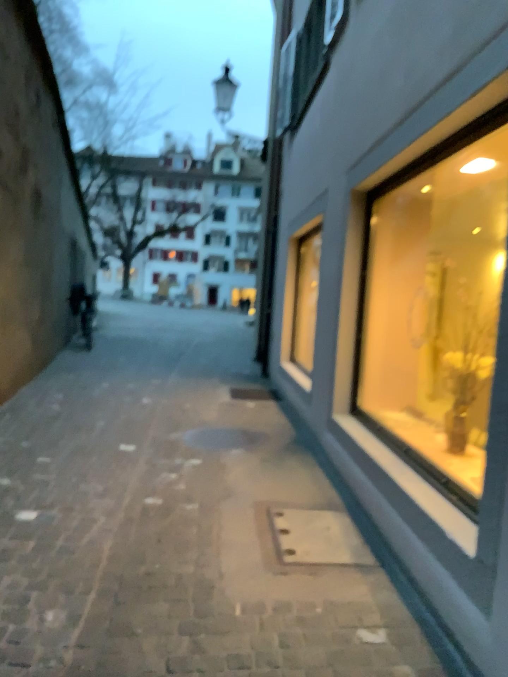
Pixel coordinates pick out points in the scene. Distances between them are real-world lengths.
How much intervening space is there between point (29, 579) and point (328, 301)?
9.57 feet

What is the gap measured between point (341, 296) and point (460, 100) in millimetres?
2145

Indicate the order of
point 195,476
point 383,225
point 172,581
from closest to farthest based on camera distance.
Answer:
point 172,581 → point 195,476 → point 383,225

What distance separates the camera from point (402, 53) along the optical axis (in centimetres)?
303

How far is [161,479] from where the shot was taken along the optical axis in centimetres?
377

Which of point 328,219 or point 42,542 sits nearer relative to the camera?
point 42,542

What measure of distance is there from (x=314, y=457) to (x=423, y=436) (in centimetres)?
135

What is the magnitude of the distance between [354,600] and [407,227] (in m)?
2.73

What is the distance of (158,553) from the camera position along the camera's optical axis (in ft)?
8.98

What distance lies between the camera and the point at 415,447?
10.0 feet

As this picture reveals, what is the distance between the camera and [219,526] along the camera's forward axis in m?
3.05

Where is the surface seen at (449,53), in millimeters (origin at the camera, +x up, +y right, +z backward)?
(1164, 823, -2371)

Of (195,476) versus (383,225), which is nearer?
(195,476)

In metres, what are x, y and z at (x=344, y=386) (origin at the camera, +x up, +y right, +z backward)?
(-0.42, 0.69, -4.32)

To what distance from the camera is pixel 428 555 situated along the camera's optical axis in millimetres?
2289

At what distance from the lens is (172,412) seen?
4.98m

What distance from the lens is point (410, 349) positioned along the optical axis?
4.23 m

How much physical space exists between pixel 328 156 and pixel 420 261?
4.27ft

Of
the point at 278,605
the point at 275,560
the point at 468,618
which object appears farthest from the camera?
the point at 275,560

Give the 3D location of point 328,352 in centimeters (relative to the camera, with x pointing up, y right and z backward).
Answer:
(-16, 59, -443)

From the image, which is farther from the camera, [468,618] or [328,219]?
[328,219]

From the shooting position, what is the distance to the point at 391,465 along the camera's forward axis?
3027mm

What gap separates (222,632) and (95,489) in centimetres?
160
